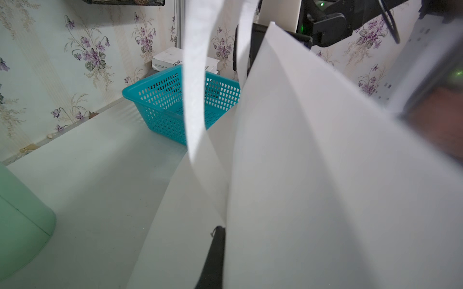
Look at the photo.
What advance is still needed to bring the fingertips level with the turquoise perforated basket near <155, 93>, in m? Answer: 0.400 meters
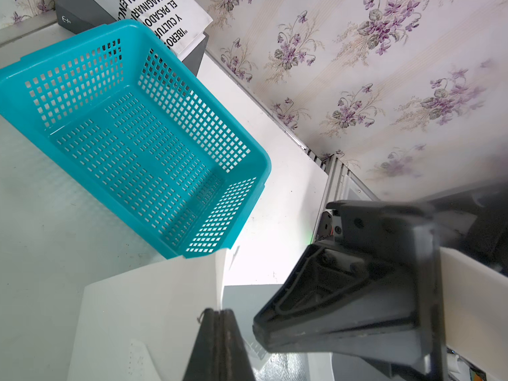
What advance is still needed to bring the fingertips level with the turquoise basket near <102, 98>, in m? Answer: 0.382 meters
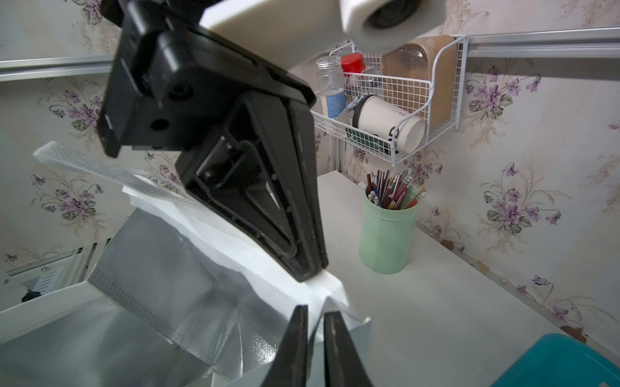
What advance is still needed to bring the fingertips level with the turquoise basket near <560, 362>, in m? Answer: 0.082 meters
